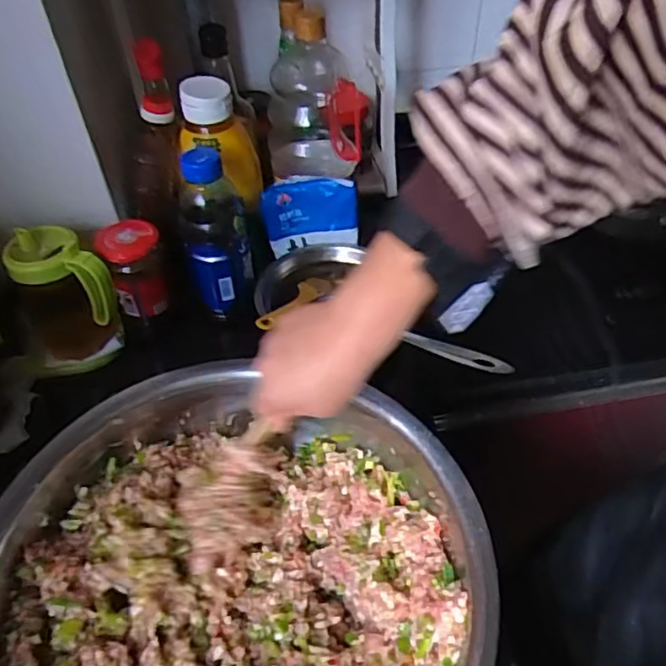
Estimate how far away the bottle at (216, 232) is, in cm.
65.8
